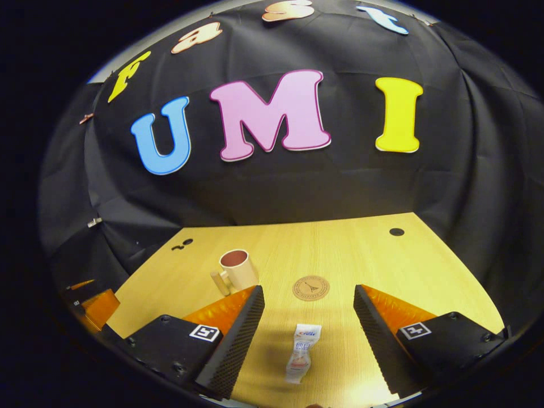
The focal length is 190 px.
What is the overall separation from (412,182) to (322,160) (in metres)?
0.354

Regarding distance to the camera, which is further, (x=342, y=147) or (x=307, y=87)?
(x=342, y=147)

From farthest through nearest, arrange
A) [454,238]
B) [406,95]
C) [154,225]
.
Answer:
[154,225] → [454,238] → [406,95]

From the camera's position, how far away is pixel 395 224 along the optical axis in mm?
549

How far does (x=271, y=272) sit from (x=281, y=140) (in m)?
0.444

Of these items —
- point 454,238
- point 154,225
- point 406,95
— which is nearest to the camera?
point 406,95

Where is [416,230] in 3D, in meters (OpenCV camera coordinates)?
(0.492, 0.103, 0.477)

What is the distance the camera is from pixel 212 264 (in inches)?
21.68

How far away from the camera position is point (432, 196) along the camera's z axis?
512mm

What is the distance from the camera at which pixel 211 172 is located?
0.644 meters

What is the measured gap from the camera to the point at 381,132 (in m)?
0.462

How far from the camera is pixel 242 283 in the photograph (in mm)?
412

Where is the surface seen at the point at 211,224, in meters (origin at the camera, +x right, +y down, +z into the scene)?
(-0.285, 0.105, 0.809)

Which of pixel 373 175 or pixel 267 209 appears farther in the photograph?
pixel 267 209

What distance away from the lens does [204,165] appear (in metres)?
0.630

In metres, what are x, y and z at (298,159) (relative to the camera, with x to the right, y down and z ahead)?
(0.083, -0.163, 0.569)

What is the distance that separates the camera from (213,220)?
0.788 metres

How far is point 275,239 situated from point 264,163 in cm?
30.3

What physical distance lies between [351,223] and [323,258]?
9.05 inches

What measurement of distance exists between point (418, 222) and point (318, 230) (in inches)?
15.50

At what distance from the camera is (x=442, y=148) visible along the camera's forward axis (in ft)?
1.329

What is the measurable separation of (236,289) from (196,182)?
477 mm

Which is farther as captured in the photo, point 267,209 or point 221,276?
point 267,209
